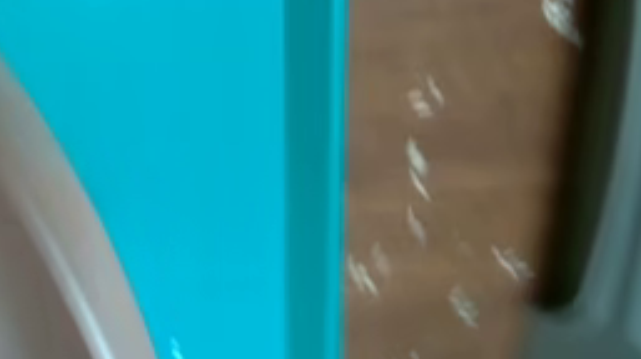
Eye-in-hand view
Input: Estimate the camera's range to the spot at (98,26). A rough figure will do.
Output: 251 millimeters
Input: Let me know the depth of the spot at (310,305). A rough figure will do.
Output: 316 millimeters
Input: Does the spot at (243,8) lie beyond 200 millimeters of the camera? Return a boolean.
Output: True
Input: The spot at (285,233) — depth? A rough figure will do.
Output: 303 millimeters
Input: What's the z-distance of the spot at (397,290) from the camera? A rough figure will do.
Output: 339 millimeters
Input: I'm checking: the spot at (133,125) further than 500 millimeters from the camera? Return a boolean.
Output: False
